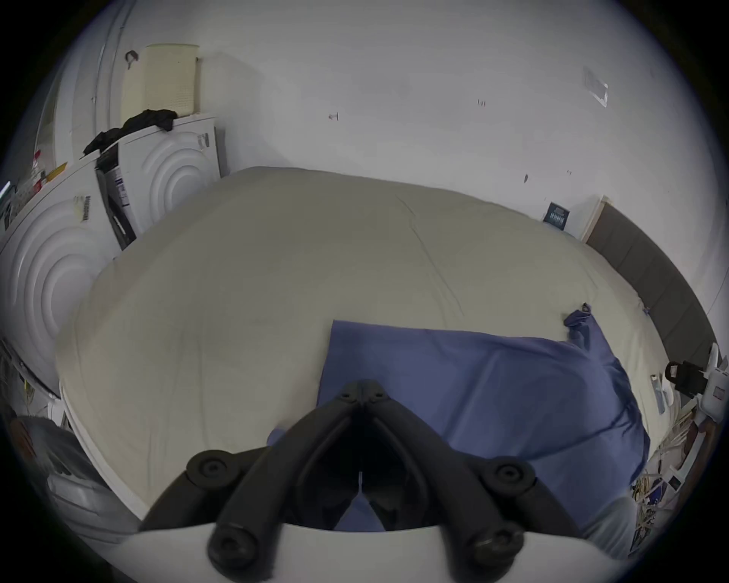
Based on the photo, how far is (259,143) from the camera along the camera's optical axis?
2.788ft

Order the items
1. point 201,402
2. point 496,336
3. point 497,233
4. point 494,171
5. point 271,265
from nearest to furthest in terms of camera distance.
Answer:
point 201,402 → point 496,336 → point 271,265 → point 497,233 → point 494,171

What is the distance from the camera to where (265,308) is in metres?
0.282

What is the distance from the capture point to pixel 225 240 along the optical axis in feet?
1.303

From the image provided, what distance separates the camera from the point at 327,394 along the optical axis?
0.207 meters

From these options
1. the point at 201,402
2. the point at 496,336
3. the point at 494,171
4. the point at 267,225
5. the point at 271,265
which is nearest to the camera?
the point at 201,402

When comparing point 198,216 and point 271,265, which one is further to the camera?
point 198,216

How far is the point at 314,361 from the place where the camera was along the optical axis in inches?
9.29

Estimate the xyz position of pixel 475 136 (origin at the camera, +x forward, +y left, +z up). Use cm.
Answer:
(72.3, -50.1, 70.9)

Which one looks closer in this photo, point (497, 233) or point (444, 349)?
point (444, 349)

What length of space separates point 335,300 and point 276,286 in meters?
0.097

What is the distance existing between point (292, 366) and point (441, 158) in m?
1.020

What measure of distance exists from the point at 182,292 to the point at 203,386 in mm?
193

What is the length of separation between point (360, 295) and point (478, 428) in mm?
236

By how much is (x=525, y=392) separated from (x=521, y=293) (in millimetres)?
230

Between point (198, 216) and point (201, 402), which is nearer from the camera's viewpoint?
point (201, 402)

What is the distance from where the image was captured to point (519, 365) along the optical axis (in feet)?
0.777

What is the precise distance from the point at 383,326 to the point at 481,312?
0.553 ft

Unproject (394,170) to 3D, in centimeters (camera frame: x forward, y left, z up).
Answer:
(90.6, -13.8, 57.2)

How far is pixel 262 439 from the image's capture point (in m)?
0.166

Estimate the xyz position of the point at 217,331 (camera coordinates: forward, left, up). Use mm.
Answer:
(246, 200, -53)

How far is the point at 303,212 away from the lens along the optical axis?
19.87 inches

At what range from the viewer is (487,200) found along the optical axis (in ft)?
3.029
